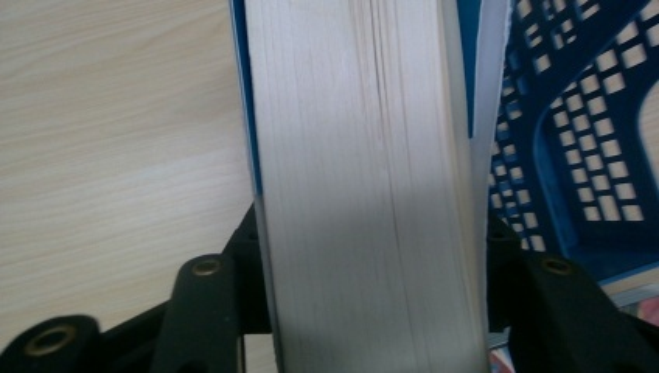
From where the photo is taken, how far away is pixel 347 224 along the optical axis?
0.071m

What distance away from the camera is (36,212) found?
0.275m

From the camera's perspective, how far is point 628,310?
1.043 feet

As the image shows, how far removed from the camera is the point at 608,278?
223 mm

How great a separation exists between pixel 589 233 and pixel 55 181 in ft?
1.508

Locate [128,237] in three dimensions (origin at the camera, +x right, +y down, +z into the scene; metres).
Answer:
(-0.168, 0.043, 0.280)

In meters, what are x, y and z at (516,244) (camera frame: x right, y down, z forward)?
(0.046, 0.015, 0.082)

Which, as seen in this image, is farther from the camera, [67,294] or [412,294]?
[67,294]

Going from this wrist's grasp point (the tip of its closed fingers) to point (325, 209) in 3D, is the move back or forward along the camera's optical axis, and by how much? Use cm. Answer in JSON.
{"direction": "back", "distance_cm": 4.2}

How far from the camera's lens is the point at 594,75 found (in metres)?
0.259

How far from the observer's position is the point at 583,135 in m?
0.279

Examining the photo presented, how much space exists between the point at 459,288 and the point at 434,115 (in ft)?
0.120

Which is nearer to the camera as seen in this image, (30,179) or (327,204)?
(327,204)

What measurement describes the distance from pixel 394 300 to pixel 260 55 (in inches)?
2.33

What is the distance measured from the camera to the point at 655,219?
0.237 m

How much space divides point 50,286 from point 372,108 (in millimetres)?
322

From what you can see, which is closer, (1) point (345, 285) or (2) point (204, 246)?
(1) point (345, 285)

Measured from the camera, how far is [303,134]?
0.071 m

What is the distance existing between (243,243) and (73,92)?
300 mm

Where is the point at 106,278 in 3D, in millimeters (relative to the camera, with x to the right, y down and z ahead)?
(-183, 77, 275)

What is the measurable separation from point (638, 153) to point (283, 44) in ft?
0.939

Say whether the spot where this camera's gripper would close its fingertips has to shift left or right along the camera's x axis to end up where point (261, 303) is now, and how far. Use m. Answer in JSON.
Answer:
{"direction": "left", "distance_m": 0.027}

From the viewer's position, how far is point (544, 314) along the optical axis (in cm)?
6.2

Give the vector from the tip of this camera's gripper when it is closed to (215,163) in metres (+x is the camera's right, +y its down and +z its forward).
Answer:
(-0.109, -0.026, 0.181)

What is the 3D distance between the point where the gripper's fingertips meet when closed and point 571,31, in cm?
16.5
